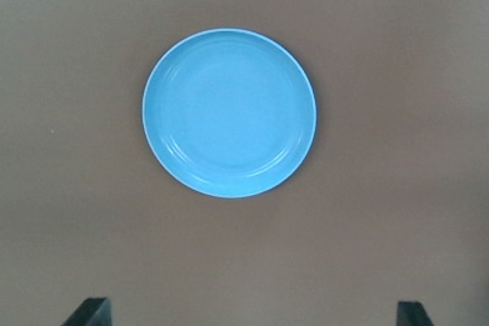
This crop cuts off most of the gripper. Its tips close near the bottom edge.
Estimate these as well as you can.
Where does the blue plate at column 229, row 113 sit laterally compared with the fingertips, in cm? left: 5.7 cm
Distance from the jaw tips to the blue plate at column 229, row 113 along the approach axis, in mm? around 413 mm
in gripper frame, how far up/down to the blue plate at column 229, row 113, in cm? up: 4.0 cm
